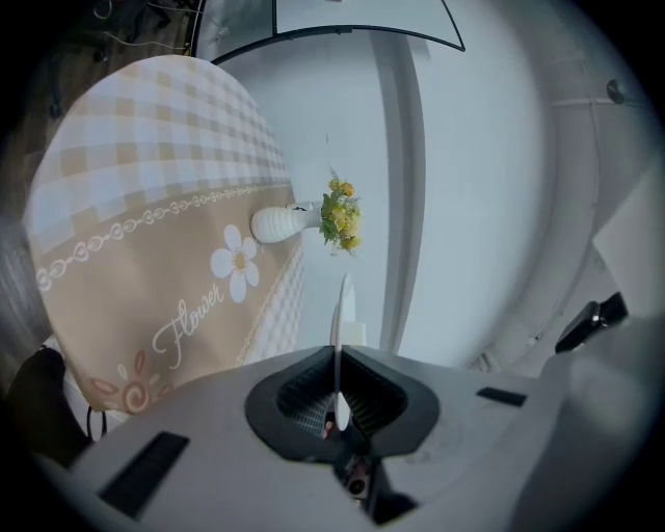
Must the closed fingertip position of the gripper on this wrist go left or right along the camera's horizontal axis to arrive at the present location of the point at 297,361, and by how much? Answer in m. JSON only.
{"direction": "left", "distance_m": 0.028}

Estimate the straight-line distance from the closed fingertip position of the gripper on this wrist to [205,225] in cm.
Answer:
32.5

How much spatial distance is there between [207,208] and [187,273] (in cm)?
14.0

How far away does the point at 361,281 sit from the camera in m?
1.060

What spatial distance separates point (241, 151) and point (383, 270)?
0.974 meters

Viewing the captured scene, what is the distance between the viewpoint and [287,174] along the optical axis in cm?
75.7

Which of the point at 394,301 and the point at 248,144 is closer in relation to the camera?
the point at 248,144

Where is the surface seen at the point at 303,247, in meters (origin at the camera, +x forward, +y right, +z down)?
(0.953, -0.179, -0.110)

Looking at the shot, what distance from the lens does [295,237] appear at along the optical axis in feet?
2.755

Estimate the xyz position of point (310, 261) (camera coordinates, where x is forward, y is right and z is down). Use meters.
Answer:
(0.993, -0.146, -0.028)

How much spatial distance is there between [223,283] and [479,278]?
1.470m

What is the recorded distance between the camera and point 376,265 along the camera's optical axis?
1011 millimetres

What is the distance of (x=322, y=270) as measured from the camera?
1023 millimetres

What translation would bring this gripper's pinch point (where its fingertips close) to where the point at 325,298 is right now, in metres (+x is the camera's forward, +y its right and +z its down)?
(1.004, -0.060, 0.186)

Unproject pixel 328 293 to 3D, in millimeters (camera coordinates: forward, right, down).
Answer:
(1097, -29, 198)

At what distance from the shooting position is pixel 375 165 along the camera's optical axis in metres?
0.761

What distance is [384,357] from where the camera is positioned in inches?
3.15

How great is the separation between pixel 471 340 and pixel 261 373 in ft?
6.527

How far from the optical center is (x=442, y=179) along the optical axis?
2.181 feet

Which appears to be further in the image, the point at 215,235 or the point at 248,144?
the point at 248,144

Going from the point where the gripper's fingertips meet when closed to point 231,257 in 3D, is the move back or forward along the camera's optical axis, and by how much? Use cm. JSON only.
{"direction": "forward", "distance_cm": 21.7}

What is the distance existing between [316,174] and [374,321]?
113.1 cm

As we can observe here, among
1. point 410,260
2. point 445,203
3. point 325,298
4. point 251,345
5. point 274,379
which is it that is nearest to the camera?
point 274,379

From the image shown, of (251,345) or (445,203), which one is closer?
(251,345)

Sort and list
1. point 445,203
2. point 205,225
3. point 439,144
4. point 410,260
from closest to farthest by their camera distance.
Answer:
1. point 205,225
2. point 439,144
3. point 445,203
4. point 410,260

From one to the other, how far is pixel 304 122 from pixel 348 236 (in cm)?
78.6

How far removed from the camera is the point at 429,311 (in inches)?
40.41
